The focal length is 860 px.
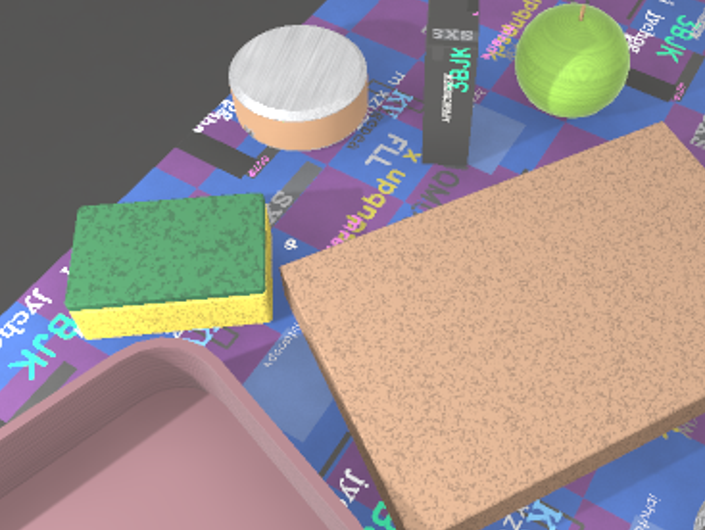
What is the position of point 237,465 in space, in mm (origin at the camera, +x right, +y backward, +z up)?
(-54, -425, -96)

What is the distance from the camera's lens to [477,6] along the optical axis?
1.531 feet

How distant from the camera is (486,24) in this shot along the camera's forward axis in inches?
23.69

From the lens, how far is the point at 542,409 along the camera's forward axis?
402 millimetres

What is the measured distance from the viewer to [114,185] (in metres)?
1.58

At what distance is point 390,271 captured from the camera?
0.45 meters

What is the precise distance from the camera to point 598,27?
49.9 centimetres

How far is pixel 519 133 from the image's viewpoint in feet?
1.78

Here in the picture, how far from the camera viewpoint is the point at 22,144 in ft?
5.39

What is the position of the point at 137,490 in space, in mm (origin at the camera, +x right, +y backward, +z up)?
(-99, -421, -105)

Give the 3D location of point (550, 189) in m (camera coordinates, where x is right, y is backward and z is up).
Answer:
(0.112, -0.477, 0.043)

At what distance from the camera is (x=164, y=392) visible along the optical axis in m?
0.45
